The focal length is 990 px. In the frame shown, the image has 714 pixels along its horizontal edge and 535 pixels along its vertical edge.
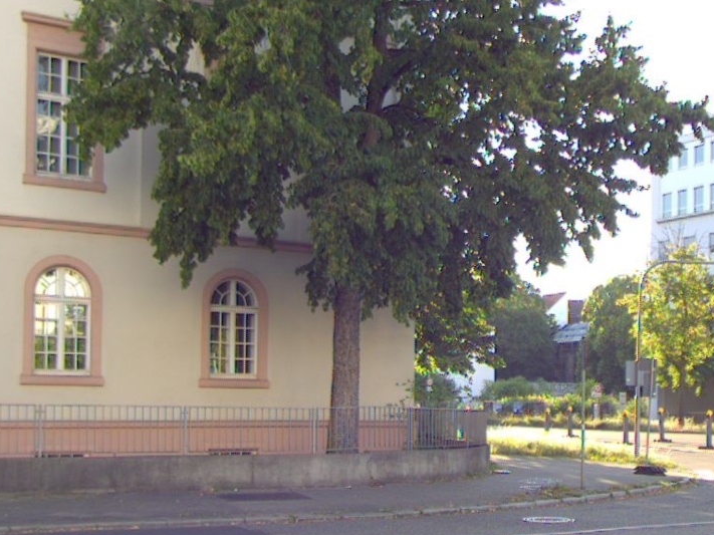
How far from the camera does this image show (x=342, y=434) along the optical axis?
63.5ft

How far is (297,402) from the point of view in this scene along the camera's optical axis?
868 inches

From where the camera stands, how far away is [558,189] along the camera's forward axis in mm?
19160

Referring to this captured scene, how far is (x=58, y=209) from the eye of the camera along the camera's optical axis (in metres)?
20.3

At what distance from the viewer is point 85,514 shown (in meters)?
12.9

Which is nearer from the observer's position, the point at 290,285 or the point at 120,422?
the point at 120,422

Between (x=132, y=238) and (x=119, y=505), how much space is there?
7.94m

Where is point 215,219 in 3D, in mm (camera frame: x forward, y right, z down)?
(17043, -2368, -750)

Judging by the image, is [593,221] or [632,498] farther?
[593,221]

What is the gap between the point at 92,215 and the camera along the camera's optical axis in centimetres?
2057

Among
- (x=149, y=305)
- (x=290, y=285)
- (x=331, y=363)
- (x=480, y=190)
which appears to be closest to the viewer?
(x=480, y=190)

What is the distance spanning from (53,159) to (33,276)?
4073 mm

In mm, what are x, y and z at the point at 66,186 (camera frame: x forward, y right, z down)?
(20468, -5753, -1500)

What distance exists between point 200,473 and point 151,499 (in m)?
2.30

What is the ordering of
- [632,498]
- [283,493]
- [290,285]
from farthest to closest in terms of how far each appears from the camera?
[290,285] > [632,498] > [283,493]

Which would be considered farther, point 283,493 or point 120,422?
point 120,422

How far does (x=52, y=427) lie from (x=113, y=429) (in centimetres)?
118

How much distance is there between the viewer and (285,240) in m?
22.2

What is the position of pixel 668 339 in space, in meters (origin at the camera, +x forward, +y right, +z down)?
(53.01, 17.00, 3.74)

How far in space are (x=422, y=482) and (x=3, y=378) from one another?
8349 millimetres

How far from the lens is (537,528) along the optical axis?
484 inches

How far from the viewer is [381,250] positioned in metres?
17.0

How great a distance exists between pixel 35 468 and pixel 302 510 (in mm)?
4475
